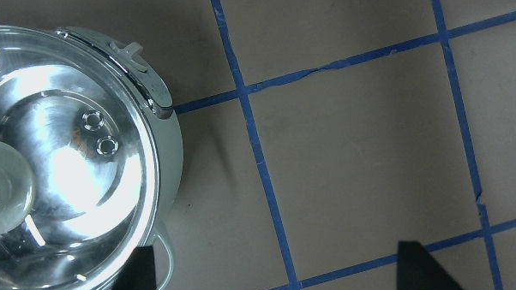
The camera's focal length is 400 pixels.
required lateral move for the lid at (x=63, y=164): left
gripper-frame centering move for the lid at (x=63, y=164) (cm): left by 20 / down by 3
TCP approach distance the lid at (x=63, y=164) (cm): 24
